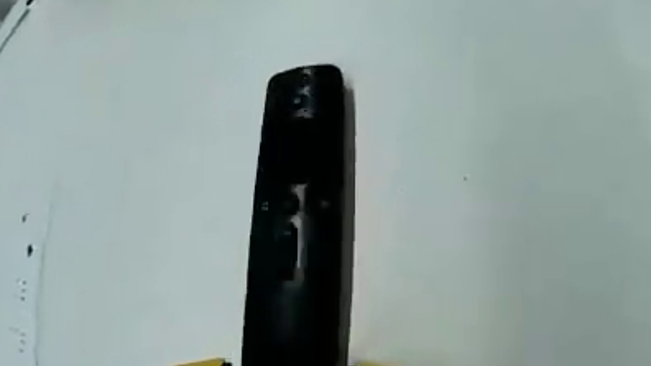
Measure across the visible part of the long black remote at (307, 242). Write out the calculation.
Physical size ≈ 3.6 cm
Edges: (250, 239), (340, 245)
Apparent size = √((340 - 250)² + (245 - 239)²) = 90 px
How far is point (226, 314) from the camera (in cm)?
14.7
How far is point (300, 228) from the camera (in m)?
0.13
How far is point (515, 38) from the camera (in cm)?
13.8
